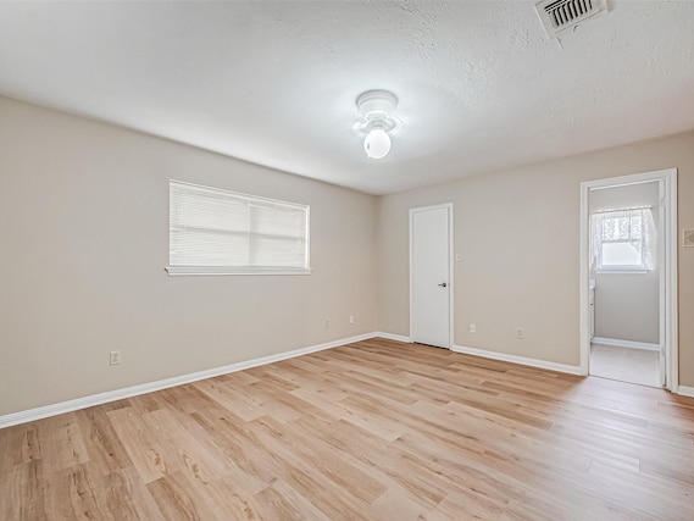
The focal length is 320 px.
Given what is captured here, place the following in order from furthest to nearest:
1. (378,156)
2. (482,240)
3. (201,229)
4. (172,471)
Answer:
(482,240) > (201,229) > (378,156) > (172,471)

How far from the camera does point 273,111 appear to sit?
8.66ft

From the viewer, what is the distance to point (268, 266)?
419 centimetres

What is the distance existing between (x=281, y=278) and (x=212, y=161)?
1.63 metres

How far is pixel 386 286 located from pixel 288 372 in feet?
8.19

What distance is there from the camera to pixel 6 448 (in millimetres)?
2156

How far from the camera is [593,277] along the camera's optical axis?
5174mm

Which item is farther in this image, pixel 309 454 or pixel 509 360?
pixel 509 360

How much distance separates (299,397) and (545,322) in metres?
3.01

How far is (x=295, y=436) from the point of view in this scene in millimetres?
2297

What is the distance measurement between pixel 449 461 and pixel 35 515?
2.18 metres

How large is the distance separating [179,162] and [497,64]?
3021 millimetres

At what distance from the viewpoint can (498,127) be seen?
291 centimetres

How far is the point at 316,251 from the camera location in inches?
186

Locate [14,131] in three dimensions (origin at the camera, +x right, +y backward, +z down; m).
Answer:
(-2.56, -2.50, -1.00)

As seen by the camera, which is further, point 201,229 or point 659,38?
point 201,229

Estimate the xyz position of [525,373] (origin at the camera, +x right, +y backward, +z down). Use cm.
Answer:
(201, -361, 128)

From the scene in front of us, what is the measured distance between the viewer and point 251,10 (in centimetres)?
162

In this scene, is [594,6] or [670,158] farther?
[670,158]

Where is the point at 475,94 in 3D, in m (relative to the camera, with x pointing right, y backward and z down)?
(0.94, -2.36, -1.22)

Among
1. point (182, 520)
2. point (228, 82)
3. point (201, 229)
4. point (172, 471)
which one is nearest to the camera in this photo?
point (182, 520)

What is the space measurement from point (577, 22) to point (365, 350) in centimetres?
405

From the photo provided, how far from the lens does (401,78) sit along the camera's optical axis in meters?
2.17
